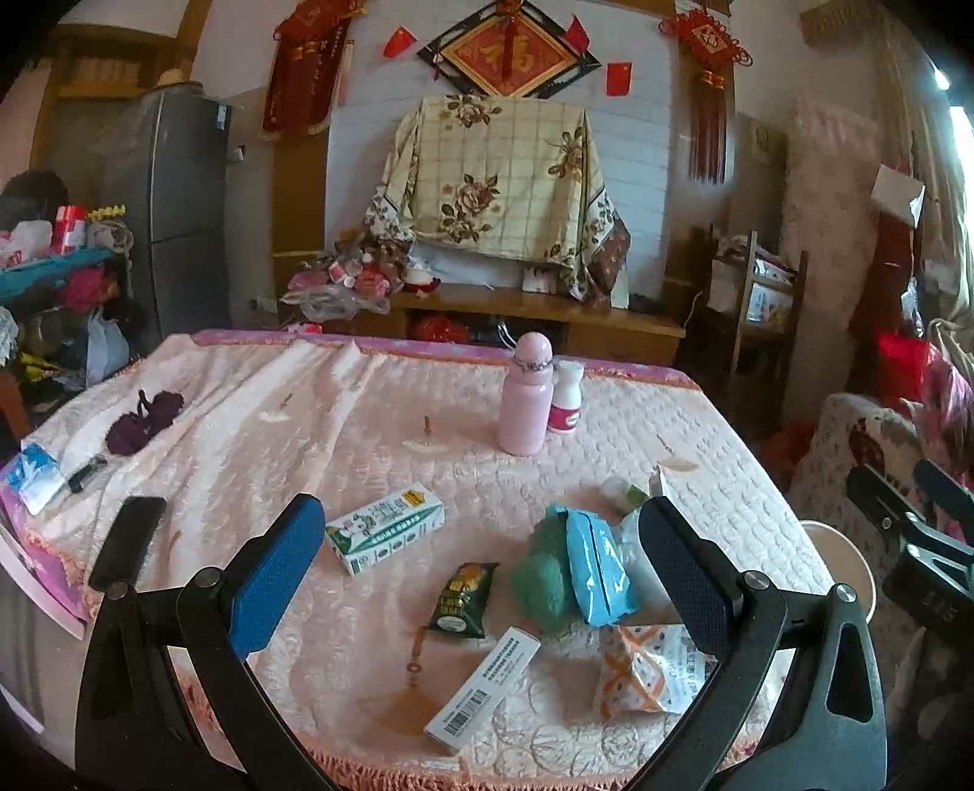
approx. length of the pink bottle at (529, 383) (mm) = 171
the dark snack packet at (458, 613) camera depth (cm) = 27.6
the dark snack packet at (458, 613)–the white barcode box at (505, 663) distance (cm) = 7.6
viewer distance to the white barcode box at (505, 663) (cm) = 21.0
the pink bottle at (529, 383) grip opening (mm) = 66
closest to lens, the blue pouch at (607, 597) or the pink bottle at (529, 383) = blue pouch
